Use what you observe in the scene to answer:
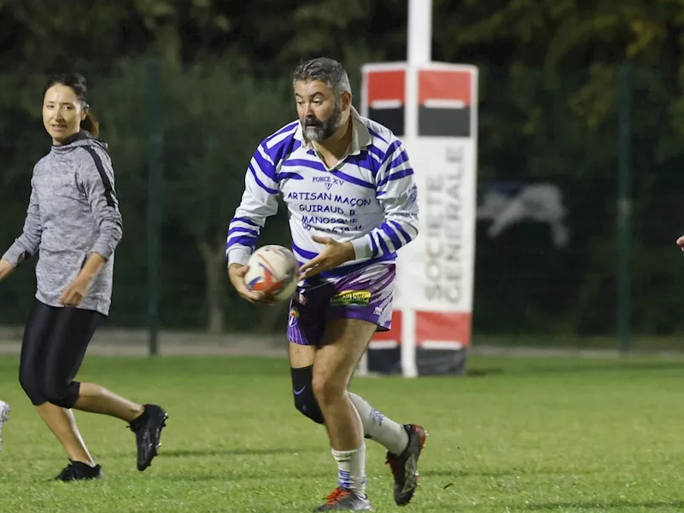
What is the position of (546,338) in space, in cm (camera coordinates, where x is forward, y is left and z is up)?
(4024, -219, -87)

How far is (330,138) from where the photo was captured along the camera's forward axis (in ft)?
47.8

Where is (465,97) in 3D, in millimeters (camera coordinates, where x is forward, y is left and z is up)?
(32779, -1075, 1380)

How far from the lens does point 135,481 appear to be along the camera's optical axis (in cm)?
1741

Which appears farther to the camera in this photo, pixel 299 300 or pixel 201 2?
pixel 201 2

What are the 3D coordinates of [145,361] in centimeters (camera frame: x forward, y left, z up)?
(3738, 195, -104)

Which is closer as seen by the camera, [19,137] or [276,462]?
[276,462]

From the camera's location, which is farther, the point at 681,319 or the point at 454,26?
the point at 454,26

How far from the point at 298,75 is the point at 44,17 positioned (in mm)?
40565

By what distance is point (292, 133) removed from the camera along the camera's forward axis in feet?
48.7

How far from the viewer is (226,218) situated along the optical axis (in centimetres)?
4104

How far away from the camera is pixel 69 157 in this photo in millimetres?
17161

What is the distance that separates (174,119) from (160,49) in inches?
618

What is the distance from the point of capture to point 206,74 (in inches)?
1660

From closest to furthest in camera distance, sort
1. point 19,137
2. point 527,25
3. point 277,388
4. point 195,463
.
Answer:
point 195,463 → point 277,388 → point 19,137 → point 527,25

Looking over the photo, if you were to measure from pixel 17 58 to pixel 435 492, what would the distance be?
39.8 m

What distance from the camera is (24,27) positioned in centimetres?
5617

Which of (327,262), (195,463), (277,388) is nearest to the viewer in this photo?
(327,262)

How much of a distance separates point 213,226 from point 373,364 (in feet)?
26.1

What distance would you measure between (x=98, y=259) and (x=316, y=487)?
1440 millimetres

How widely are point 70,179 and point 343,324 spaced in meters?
2.71

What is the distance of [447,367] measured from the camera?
33.1 metres

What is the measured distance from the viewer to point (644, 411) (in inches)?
1044
